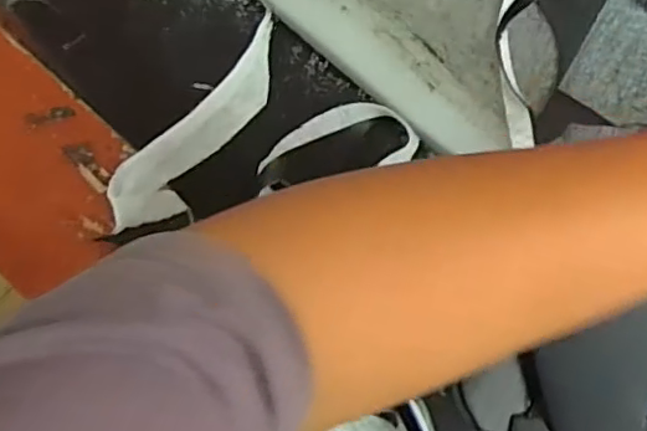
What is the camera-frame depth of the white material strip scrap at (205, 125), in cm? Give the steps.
Edges: (269, 13), (114, 235)
Actual size parallel to the image plane ≈ 18.1 cm
Size in the image = √((269 - 114)² + (235 - 13)²) = 271 px
Focal length ≈ 690 px
Distance = focal length · actual size / size in the image = 690 · 18.1 / 271 = 46.1 cm
